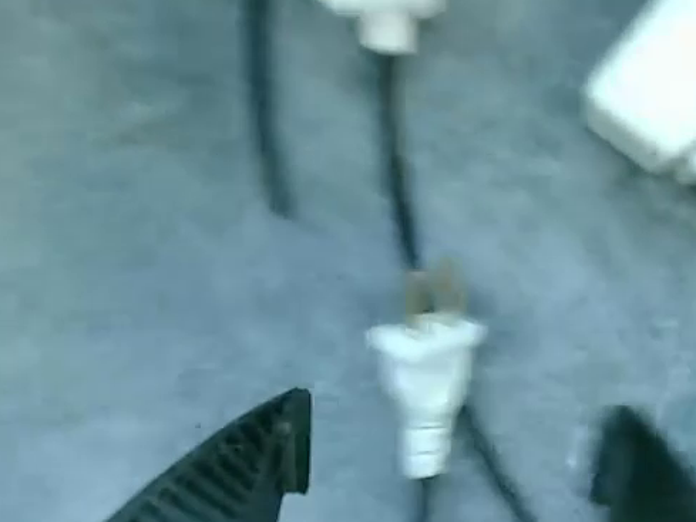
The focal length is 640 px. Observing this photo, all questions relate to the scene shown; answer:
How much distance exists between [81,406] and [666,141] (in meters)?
0.195

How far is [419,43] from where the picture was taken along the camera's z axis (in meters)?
0.165

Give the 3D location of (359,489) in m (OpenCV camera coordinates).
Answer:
(0.003, 0.066, 0.181)

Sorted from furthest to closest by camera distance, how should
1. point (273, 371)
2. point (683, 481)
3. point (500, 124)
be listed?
1. point (273, 371)
2. point (500, 124)
3. point (683, 481)

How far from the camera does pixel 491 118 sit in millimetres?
159

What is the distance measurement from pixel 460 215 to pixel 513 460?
2.53 inches

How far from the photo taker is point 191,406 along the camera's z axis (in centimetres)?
20.2

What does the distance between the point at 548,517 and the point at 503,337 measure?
0.047 metres

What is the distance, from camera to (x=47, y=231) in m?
0.221

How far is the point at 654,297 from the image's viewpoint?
147 millimetres

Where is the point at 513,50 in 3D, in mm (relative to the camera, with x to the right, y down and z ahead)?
(39, -50, 156)

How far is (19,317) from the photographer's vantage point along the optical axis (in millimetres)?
230

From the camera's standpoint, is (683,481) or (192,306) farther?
(192,306)

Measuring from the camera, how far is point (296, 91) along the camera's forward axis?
0.179 meters

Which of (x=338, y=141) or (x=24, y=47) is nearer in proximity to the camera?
(x=338, y=141)

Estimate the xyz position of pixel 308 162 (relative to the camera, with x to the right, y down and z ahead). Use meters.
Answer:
(-0.011, -0.027, 0.179)

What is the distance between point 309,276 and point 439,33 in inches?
2.84

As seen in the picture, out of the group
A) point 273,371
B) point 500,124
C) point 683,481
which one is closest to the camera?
point 683,481

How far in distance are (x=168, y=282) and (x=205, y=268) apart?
0.049 ft

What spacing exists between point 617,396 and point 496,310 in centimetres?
3.5

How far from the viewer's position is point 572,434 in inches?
6.14

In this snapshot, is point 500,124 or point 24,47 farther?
point 24,47

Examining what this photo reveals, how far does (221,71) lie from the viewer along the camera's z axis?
18.8cm
